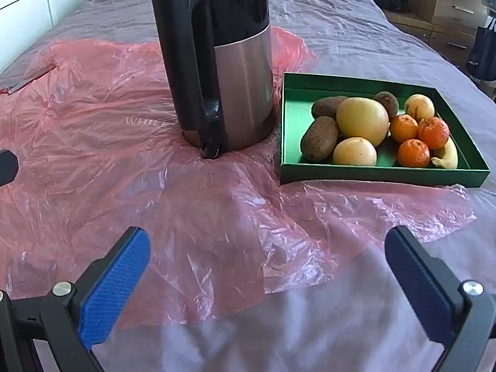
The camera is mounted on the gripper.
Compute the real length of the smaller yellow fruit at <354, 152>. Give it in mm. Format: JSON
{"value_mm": 52}
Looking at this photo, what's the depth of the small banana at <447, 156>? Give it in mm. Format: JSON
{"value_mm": 316}
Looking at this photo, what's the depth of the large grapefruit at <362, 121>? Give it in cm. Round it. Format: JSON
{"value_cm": 34}
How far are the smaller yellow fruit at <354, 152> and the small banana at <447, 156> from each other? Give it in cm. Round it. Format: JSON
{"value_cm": 14}
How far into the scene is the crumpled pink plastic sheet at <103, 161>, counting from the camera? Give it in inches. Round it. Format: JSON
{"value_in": 13}
